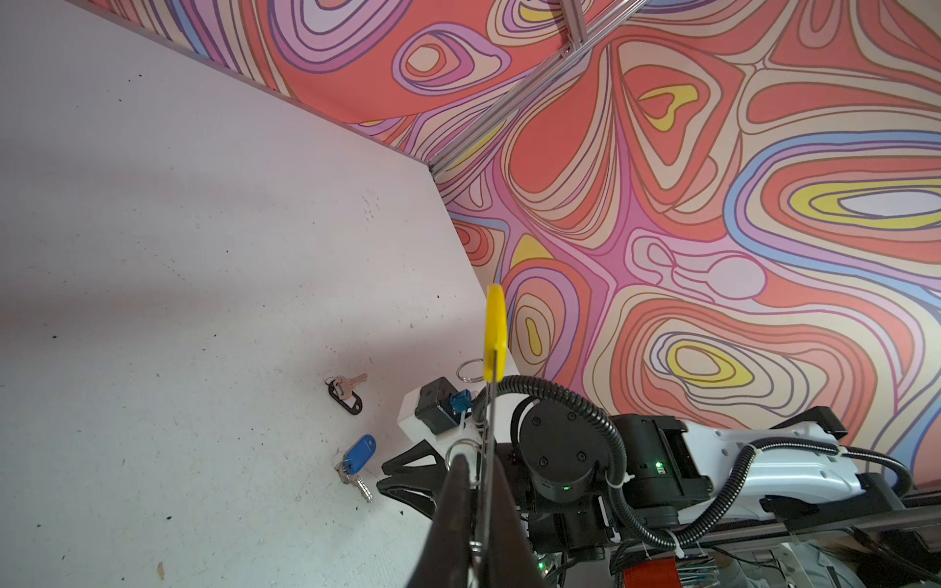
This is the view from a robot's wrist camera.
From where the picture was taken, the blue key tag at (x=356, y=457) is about 0.36 meters away.
